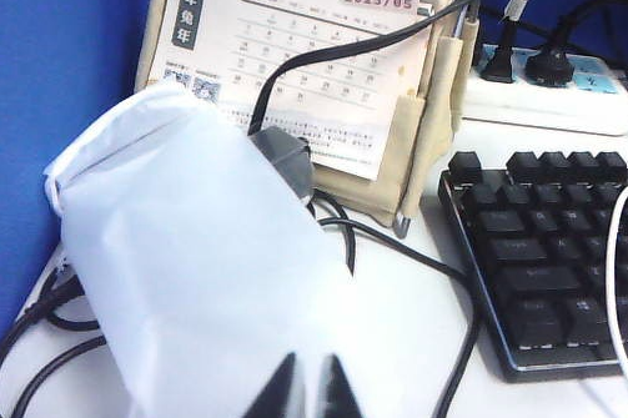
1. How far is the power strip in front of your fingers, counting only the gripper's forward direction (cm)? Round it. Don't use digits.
Thirty-five centimetres
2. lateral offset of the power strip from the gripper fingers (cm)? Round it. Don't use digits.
Right nineteen centimetres
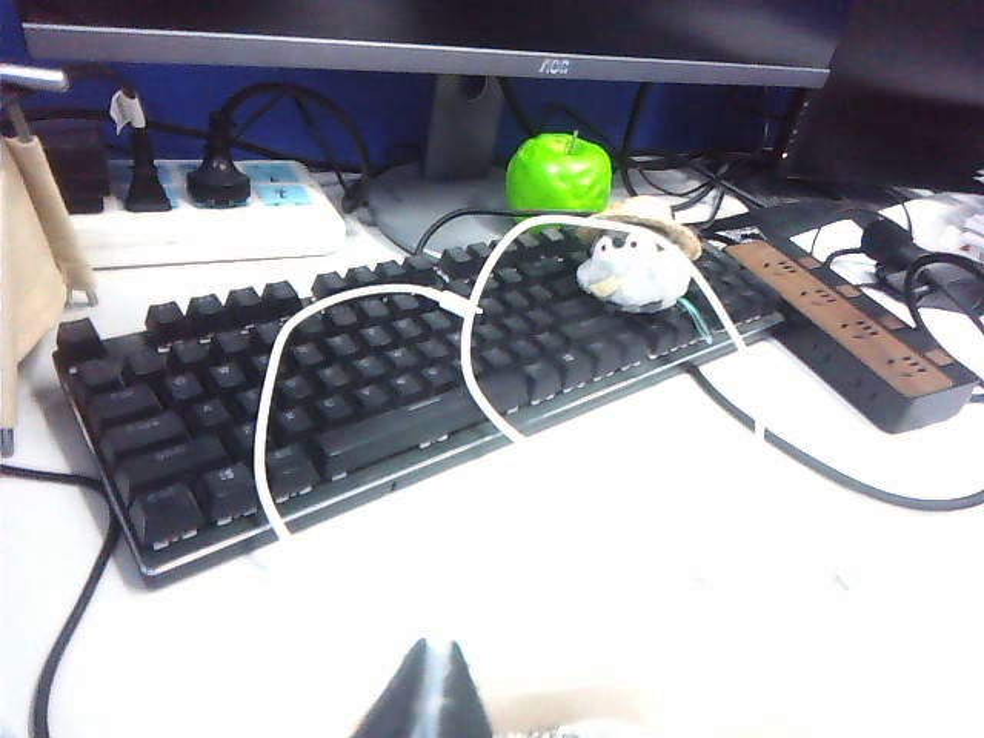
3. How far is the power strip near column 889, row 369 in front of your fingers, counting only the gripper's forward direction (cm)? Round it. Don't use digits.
Thirty-three centimetres
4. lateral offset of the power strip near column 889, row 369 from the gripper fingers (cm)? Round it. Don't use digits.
Right twenty-five centimetres
